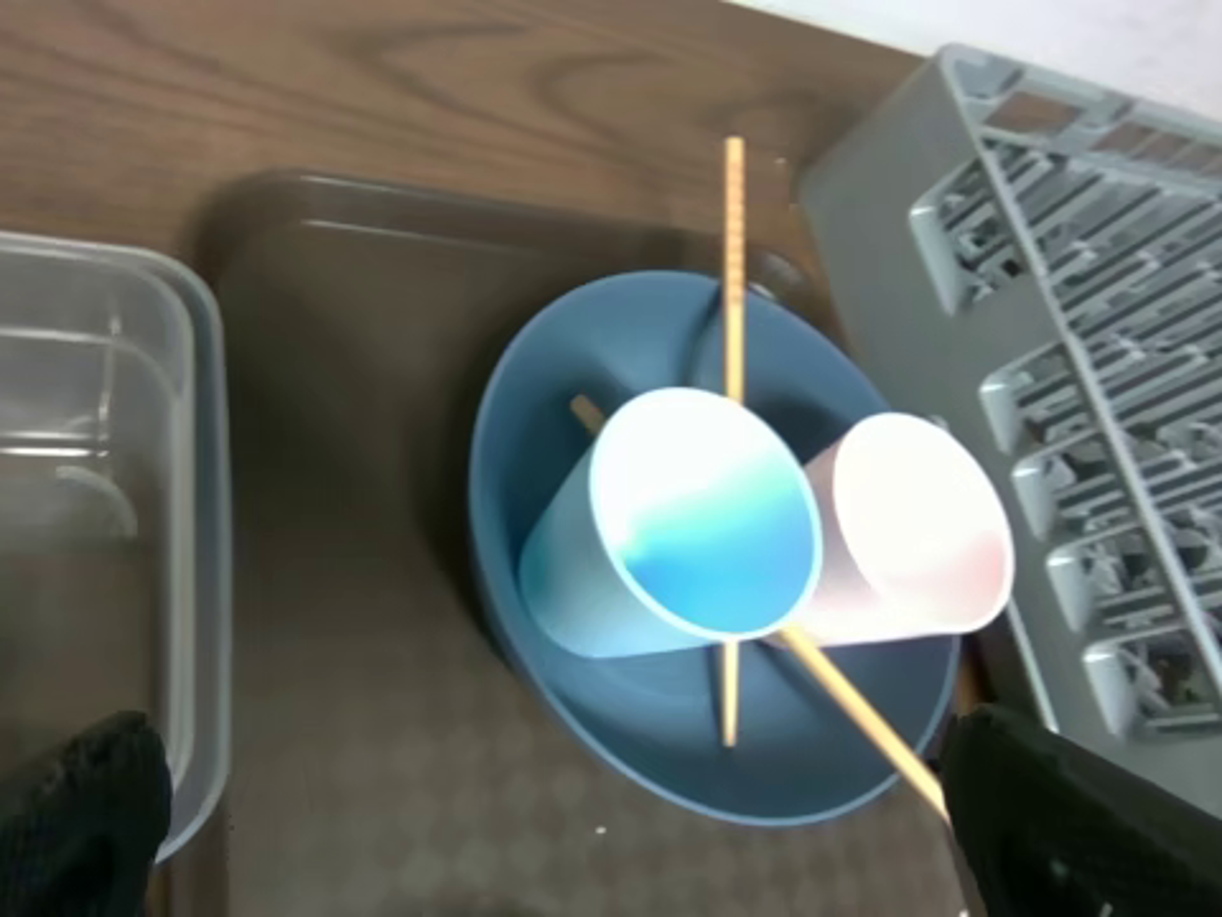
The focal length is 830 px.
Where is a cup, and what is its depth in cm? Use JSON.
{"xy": [673, 548], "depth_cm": 29.8}
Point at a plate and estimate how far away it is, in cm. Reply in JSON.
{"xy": [622, 342], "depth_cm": 33.5}
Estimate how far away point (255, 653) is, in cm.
25.7
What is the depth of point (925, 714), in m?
0.290
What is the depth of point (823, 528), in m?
0.265
